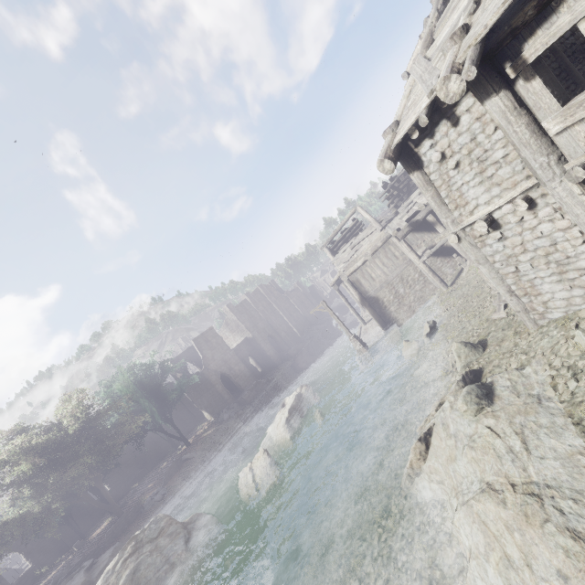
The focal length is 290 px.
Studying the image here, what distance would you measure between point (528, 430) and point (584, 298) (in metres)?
3.42

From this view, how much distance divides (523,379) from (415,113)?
693cm

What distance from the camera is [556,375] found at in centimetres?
649

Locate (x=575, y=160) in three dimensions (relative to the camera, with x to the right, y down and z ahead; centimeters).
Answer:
(529, -247, 546)

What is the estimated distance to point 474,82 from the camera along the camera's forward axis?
19.1 feet

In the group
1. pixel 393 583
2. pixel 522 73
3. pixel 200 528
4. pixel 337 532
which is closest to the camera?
pixel 522 73

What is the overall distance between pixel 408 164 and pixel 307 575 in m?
12.8

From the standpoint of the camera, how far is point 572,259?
6461 millimetres

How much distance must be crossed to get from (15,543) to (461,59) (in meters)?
48.3

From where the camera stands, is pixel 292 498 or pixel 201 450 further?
pixel 201 450

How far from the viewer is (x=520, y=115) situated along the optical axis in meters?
5.65

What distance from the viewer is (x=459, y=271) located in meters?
20.7

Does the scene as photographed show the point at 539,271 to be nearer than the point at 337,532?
Yes

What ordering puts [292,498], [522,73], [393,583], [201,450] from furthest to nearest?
1. [201,450]
2. [292,498]
3. [393,583]
4. [522,73]

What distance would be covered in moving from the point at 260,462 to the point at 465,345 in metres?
12.9

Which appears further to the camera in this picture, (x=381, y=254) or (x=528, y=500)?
(x=381, y=254)

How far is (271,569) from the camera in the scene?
10820 mm

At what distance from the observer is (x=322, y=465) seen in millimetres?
14266

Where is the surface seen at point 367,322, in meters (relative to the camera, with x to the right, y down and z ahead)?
(7.55, 2.97, 29.28)

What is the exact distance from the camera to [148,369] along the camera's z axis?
1304 inches

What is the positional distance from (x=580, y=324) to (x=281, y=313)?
1902 inches

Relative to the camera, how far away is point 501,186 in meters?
6.74

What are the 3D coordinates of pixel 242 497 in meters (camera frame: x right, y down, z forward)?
(-2.83, 11.67, 16.64)
